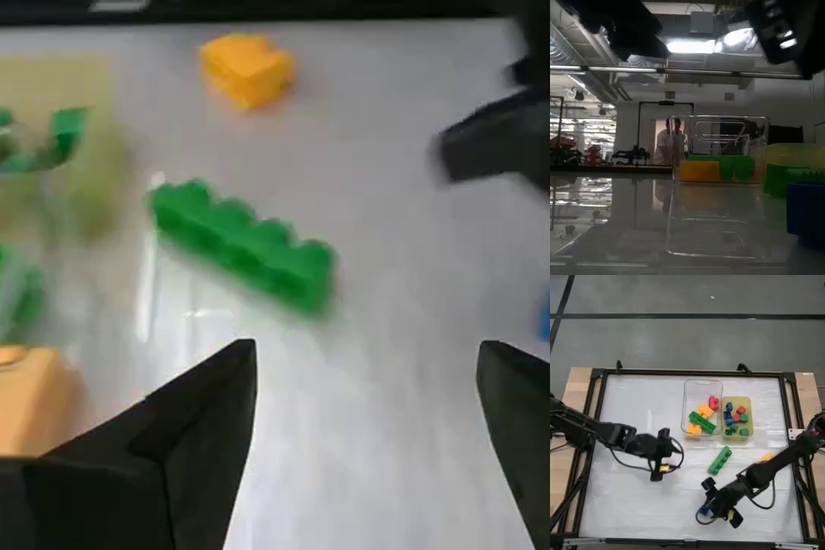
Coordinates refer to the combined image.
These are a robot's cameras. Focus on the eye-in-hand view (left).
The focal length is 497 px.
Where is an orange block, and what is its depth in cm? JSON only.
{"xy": [246, 69], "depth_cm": 40.4}
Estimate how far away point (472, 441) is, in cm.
26.2
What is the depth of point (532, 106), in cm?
16.6
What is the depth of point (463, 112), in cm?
42.4
